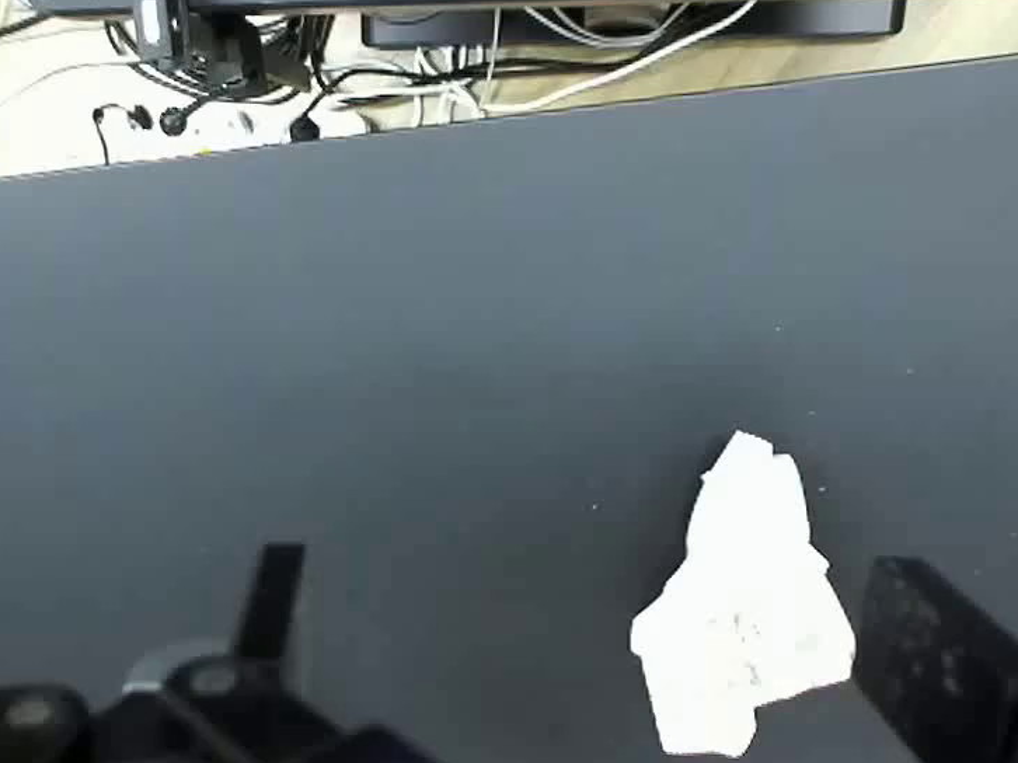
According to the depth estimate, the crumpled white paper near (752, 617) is 21.4 inches from the camera.
